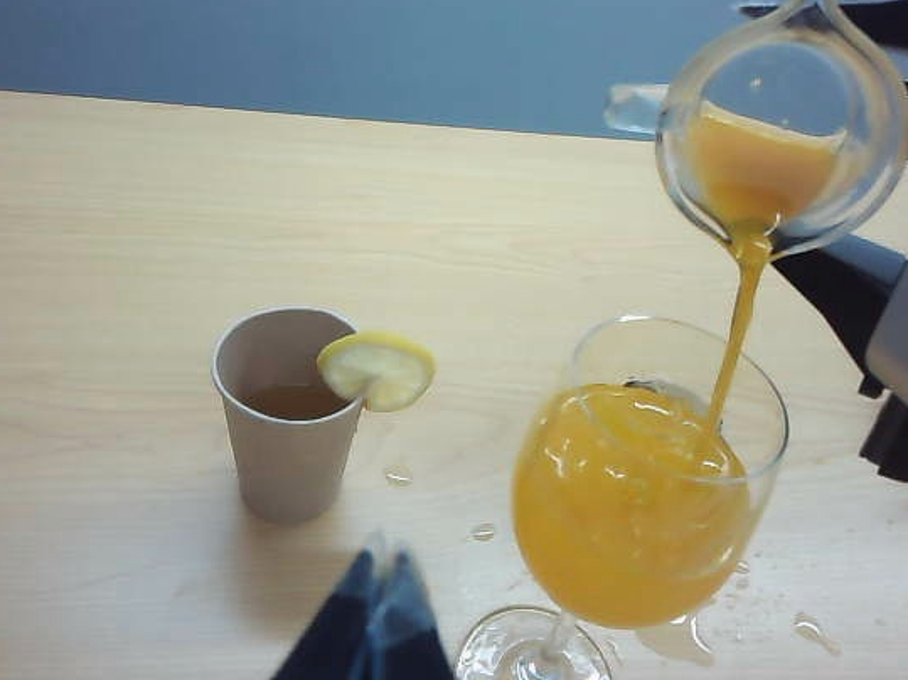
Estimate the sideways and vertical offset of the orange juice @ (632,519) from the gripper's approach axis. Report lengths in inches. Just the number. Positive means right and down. 2.5, 4.0
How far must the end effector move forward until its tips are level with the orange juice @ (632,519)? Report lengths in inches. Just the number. 4.2
